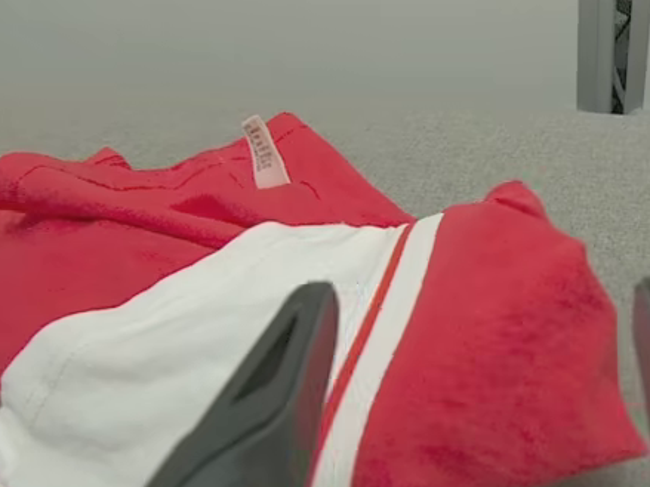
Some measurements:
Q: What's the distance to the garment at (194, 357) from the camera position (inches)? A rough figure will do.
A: 8
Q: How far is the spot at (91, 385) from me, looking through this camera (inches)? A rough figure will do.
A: 8
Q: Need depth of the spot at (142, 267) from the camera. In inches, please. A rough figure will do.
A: 10
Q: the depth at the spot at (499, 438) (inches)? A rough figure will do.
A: 6
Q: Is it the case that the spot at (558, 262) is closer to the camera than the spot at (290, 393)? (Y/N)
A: N.
